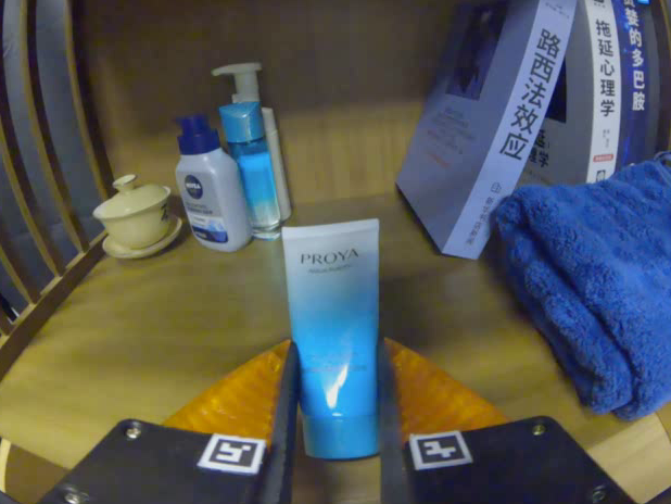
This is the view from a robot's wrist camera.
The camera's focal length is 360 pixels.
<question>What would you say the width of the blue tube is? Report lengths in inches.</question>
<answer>1.3 inches</answer>
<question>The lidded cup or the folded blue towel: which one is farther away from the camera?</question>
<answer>The lidded cup</answer>
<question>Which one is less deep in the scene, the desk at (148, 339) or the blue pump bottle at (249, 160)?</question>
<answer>The desk</answer>
